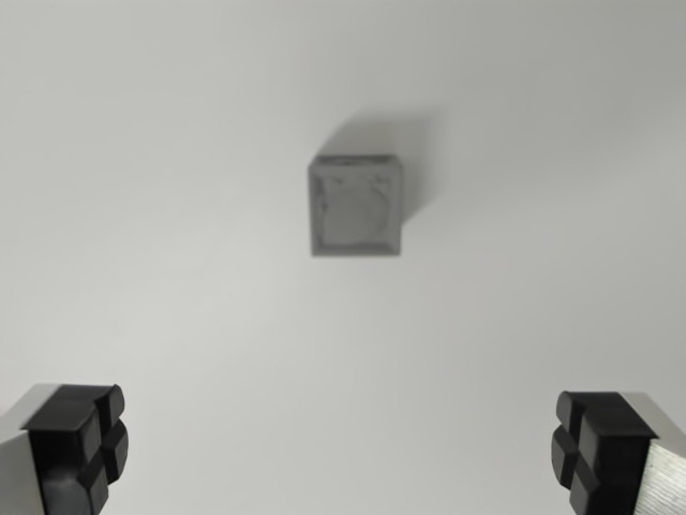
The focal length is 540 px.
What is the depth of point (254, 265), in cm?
37.8
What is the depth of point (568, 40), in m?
0.335
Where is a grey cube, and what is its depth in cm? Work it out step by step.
Pixel: (356, 190)
Edge pixels: (311, 205), (401, 205)
Size in pixels = 401 - 311 = 90 px
Actual size: about 5.2 cm
Depth = focal length * actual size / size in pixels = 540 * 5.2 / 90 = 31.2 cm
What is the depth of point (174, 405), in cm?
40.9
